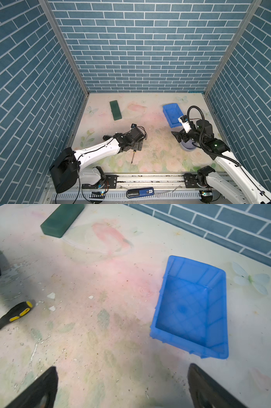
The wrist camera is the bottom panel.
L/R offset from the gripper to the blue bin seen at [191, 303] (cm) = 18.3 right
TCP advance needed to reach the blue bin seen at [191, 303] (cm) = 22.3
